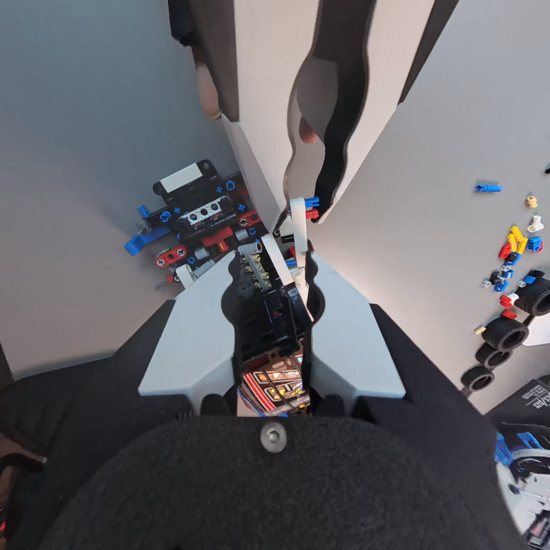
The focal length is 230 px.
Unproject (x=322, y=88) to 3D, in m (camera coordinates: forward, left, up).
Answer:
(0.110, -0.023, 0.089)

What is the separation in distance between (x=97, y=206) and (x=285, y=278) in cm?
14.1

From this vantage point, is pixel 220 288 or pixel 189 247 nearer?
pixel 220 288

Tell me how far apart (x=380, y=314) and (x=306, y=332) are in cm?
3.0

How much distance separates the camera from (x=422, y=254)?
232 mm

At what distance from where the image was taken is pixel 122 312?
0.205 meters

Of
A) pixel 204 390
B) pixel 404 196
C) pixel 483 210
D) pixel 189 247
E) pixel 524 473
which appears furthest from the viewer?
pixel 524 473

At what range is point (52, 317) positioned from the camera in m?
0.196

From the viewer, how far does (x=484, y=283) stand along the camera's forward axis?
26.3 centimetres

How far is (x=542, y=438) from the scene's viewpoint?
0.368 meters

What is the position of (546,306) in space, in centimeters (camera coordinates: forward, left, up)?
(27.7, -32.6, -3.8)

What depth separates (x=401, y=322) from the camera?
0.901 ft

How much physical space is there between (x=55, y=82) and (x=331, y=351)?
20.1 centimetres

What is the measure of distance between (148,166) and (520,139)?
295 mm

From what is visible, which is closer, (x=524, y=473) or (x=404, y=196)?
(x=404, y=196)

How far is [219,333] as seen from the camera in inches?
3.10

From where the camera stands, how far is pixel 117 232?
6.79 inches

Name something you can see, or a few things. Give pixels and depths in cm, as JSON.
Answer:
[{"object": "tabletop", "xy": [74, 119], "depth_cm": 13.8}]
